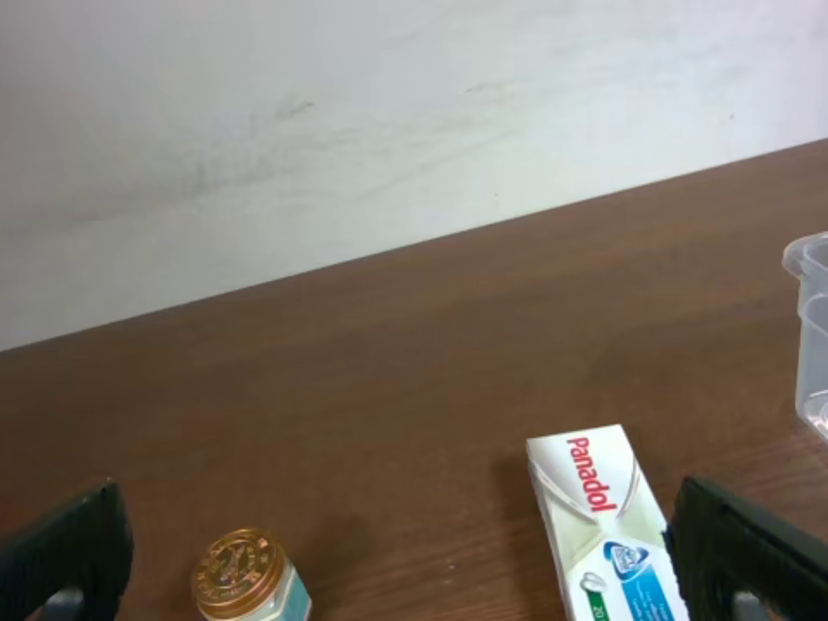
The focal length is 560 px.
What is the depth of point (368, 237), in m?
0.633
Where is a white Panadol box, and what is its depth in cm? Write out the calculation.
Pixel: (601, 511)
Endpoints: (551, 544), (663, 515)
Span in pixels = √((663 − 551)² + (544 − 515)²) = 116 px
Actual span ≈ 5.0 cm
Distance from the camera = focal length × actual span / span in pixels = 560 × 5.0 / 116 = 24.1 cm
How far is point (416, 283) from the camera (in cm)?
55.2
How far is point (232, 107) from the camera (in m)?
0.557
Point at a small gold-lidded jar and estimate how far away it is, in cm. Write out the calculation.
Pixel: (249, 587)
Endpoints: (194, 574), (295, 574)
Span in pixels = 295 − 194 = 101 px
Actual span ≈ 4.4 cm
Distance from the camera = focal length × actual span / span in pixels = 560 × 4.4 / 101 = 24.4 cm
